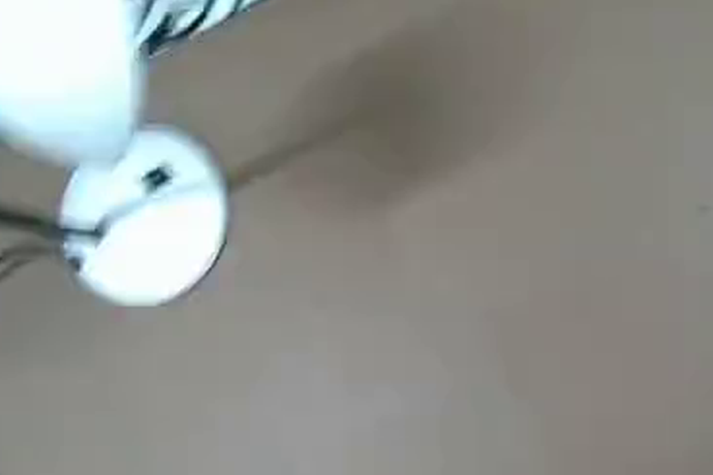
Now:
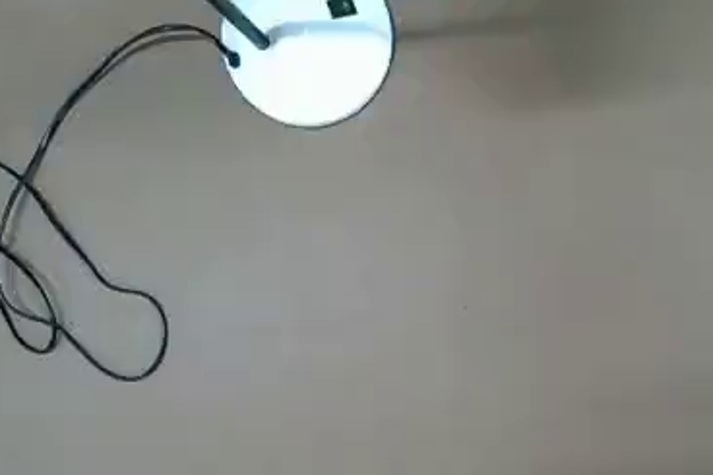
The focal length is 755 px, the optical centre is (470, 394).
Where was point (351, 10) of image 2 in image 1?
[165, 178]
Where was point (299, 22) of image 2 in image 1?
[123, 204]
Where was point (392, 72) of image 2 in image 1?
[234, 217]
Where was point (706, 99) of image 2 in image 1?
[553, 137]
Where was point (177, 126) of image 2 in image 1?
[49, 341]
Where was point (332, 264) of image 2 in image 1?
[229, 429]
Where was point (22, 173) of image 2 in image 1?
out of view
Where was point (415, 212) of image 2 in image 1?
[294, 350]
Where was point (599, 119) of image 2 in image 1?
[449, 195]
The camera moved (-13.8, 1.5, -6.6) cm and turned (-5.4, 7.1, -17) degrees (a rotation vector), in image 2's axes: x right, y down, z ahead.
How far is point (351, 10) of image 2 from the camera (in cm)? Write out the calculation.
Match in image 1: (165, 178)
Lens distortion: small
Corrected for the turn = (165, 178) rotated by (5.4, -7.1, 17) degrees = (134, -19)
Shift in x = 134 - 351 = -217 px
Pixels from centre = 134 - 470 = -336 px
Depth = (focal length * move right - pixels from centre * move ahead) / shift = (755 * (-13.8) - (-336) * (-6.6)) / (-217) = (-10419 - 2217.6) / (-217) = -12636.6 / (-217) = 58.2 cm
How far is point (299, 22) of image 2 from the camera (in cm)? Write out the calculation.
Match in image 1: (123, 204)
Lens distortion: small
Corrected for the turn = (123, 204) rotated by (5.4, -7.1, 17) degrees = (80, -7)
Shift in x = 80 - 299 = -219 px
Pixels from centre = 80 - 470 = -390 px
Depth = (focal length * move right - pixels from centre * move ahead) / shift = (755 * (-13.8) - (-390) * (-6.6)) / (-219) = (-10419 - 2574) / (-219) = -12993 / (-219) = 59.3 cm
